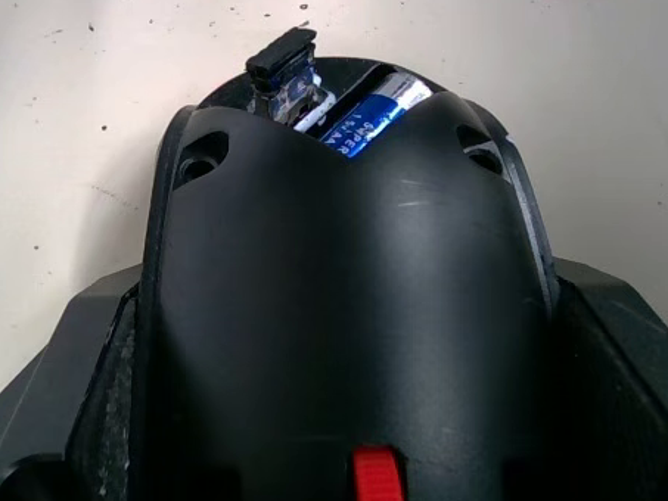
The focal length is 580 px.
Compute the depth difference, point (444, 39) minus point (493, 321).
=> 5.5 cm
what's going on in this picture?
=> a smooth black gripper body with a red ridged piece at the bottom fills most of the view, with a blue and silver aa battery and a small black-topped object poking out behind it over a speckled off-white surface.
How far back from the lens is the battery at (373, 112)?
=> 9.3 cm
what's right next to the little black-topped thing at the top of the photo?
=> a blue and silver battery, to its right
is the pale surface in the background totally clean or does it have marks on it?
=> it's scattered with small dark specks and a few faint scuffs.
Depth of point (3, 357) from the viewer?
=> 9.2 cm
